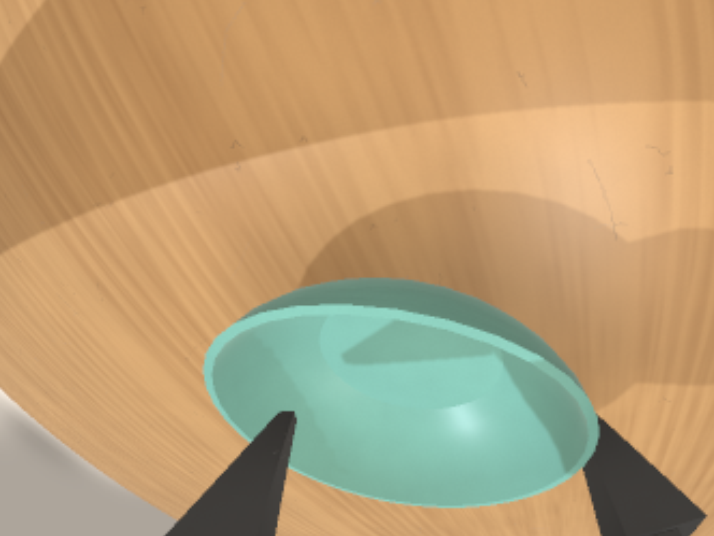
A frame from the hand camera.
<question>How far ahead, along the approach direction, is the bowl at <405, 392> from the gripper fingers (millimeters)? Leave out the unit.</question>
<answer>21</answer>
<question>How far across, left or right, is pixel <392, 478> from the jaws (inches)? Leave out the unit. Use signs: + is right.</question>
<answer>-0.6</answer>
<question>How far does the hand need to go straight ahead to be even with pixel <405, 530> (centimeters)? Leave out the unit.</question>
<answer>8.1</answer>
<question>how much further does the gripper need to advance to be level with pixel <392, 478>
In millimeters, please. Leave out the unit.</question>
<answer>7</answer>
